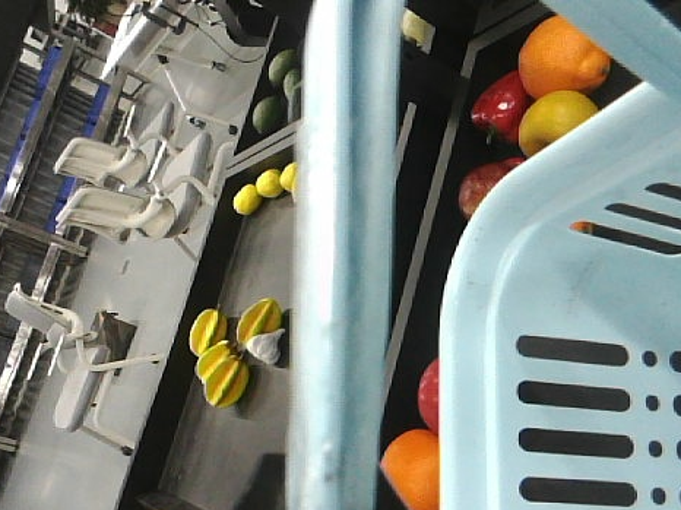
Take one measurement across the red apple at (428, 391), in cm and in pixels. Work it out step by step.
Real span ≈ 6.1 cm
Endpoints: (428, 367), (428, 425)
Span in pixels = 425 − 367 = 58 px
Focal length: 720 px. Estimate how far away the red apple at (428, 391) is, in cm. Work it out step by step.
Distance = focal length × real span / span in pixels = 720 × 6.1 / 58 = 75.7 cm
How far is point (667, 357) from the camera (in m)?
0.27
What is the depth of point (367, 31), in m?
0.08
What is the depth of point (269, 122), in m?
1.57
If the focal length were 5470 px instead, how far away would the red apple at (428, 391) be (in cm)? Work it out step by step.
Distance = focal length × real span / span in pixels = 5470 × 6.1 / 58 = 575.3 cm
